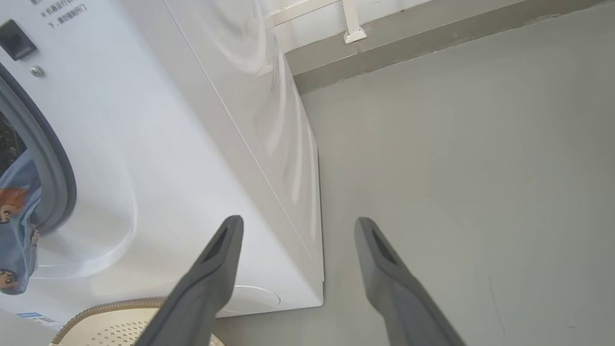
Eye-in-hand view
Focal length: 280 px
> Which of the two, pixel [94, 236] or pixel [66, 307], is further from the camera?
pixel [66, 307]
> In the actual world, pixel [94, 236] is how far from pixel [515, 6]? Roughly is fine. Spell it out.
one hundred six centimetres
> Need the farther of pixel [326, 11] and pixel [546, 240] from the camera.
pixel [326, 11]
